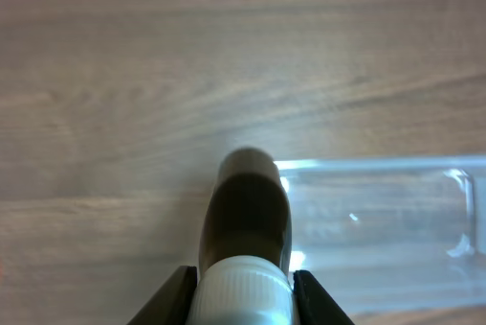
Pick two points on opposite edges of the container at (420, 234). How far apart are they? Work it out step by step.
Physical size: about 18.3 cm
Edges: (411, 158), (415, 309)
Size in pixels = sqrt((415 - 411)^2 + (309 - 158)^2) = 151 px
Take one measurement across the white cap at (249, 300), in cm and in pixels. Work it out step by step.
Physical size: about 2.5 cm
Edges: (192, 300), (294, 300)
Size in pixels = 294 - 192 = 102 px
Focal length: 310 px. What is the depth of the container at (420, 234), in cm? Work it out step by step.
Depth = focal length * physical size / size in pixels = 310 * 18.3 / 151 = 37.6 cm
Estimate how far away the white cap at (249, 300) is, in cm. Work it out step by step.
Depth = focal length * physical size / size in pixels = 310 * 2.5 / 102 = 7.6 cm
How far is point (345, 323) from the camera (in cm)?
6.2
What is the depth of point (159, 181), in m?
0.355
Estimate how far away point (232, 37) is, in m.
0.365
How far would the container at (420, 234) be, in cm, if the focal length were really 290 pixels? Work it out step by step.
Depth = focal length * physical size / size in pixels = 290 * 18.3 / 151 = 35.1 cm
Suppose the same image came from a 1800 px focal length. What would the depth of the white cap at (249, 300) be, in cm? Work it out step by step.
Depth = focal length * physical size / size in pixels = 1800 * 2.5 / 102 = 44.1 cm
